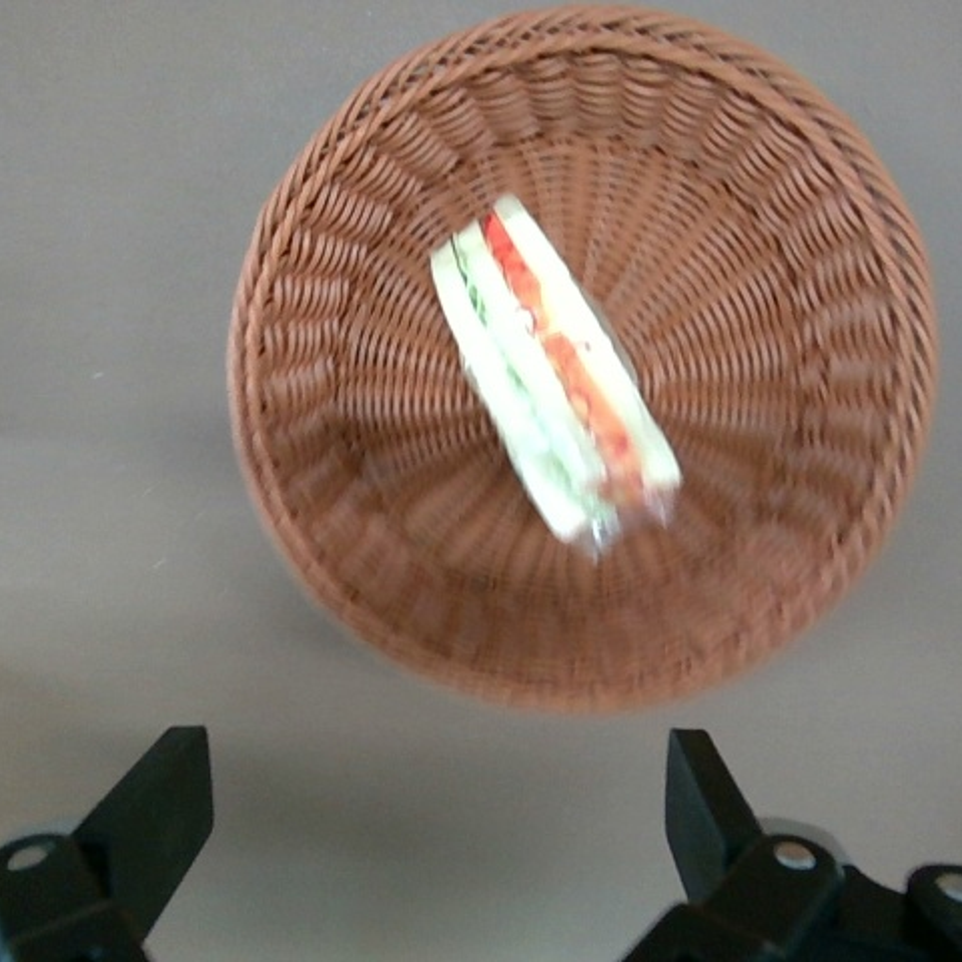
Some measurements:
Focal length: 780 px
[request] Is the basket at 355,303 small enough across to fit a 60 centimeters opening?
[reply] Yes
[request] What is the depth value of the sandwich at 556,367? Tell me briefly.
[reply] 27.6 centimeters or so.
